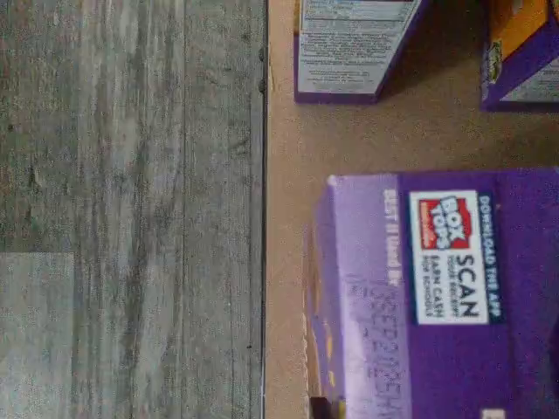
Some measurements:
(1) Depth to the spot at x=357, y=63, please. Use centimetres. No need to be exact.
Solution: approximately 24 cm
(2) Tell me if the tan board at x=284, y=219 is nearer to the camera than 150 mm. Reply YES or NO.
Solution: NO
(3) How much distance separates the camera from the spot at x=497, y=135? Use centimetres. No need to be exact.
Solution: approximately 30 cm
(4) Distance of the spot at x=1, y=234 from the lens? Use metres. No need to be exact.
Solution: approximately 0.37 m
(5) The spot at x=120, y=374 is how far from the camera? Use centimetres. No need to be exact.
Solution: approximately 37 cm
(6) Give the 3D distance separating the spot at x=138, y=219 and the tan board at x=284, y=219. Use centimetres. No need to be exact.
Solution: approximately 12 cm
